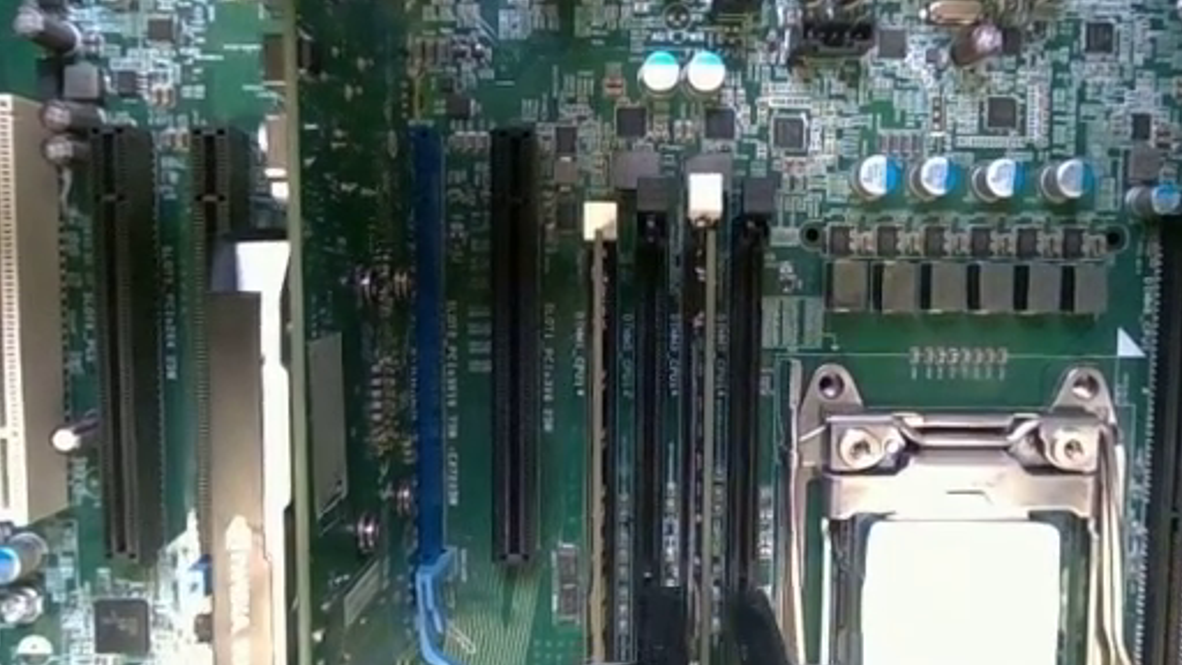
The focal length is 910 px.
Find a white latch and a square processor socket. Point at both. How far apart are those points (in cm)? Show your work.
White latch: pixel (707, 195), depth ≈ 17.5 cm
Square processor socket: pixel (963, 571), depth ≈ 19.3 cm
Offset across the image ≈ 9.6 cm
Depth offset = 19.3 - 17.5 = 1.8 cm
Total distance = √(offset across the image² + depth offset²) = √(9.6² + 1.8²) = 9.8 cm
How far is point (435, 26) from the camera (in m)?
0.191
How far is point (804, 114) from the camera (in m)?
0.193
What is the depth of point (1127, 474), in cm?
20.0
